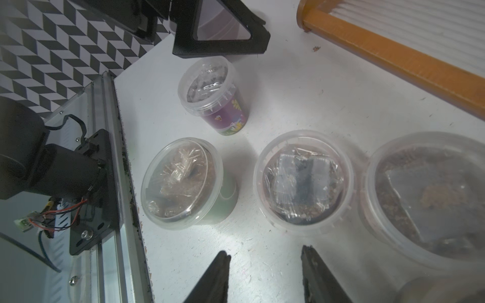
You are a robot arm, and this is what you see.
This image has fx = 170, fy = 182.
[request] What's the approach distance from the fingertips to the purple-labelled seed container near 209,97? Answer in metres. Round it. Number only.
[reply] 0.12
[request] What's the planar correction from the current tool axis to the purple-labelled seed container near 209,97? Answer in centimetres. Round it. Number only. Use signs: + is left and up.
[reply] (5, 6)
